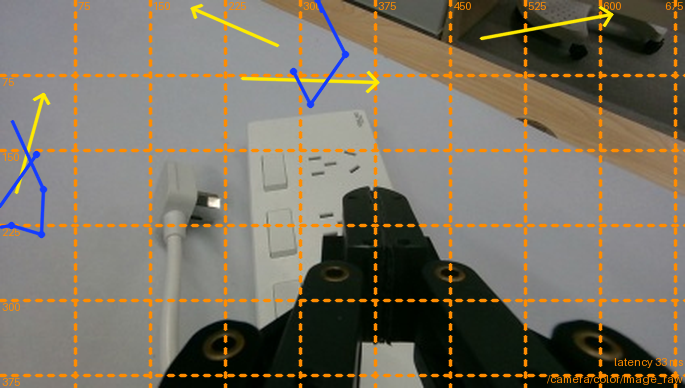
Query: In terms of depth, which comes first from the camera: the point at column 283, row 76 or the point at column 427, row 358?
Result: The point at column 427, row 358
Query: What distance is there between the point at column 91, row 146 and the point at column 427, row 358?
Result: 28.6 cm
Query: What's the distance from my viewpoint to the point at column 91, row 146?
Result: 26.0 cm
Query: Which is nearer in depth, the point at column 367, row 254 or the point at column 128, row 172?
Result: The point at column 367, row 254
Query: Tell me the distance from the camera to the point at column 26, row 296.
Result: 19.2 cm
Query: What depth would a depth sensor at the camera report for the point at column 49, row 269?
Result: 20.2 cm
